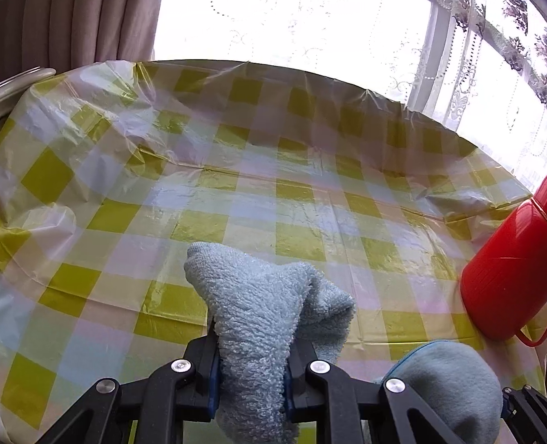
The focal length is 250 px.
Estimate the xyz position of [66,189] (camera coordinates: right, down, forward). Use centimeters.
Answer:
(-24.6, -4.9, 22.9)

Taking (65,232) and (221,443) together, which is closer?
(221,443)

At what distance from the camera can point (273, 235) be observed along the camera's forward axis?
28.5 cm

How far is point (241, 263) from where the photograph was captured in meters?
0.112

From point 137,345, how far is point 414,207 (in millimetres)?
476

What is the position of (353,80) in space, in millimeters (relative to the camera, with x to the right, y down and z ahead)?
(210, -364, 549)

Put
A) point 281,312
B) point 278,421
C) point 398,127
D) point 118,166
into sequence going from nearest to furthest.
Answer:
point 278,421, point 281,312, point 118,166, point 398,127

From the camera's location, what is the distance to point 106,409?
0.140 ft

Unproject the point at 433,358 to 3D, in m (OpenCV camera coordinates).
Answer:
(0.093, 0.072, 0.105)

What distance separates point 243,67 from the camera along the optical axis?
1.421 feet

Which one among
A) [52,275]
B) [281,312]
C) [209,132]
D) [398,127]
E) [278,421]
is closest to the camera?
[278,421]

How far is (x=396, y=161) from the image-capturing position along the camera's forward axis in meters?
0.485

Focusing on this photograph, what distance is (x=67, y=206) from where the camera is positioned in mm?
231

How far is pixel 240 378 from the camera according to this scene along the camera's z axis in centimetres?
6.9

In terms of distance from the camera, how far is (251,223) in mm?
295

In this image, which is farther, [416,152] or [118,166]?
[416,152]

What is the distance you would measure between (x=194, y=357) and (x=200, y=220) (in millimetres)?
221

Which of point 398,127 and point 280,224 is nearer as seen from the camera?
point 280,224

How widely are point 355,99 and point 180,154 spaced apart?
1.177 feet

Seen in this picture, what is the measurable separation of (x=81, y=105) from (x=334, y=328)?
1.294 feet

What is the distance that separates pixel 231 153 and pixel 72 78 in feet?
0.955

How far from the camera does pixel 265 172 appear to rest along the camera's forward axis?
15.46 inches

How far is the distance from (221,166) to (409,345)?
1.140 ft
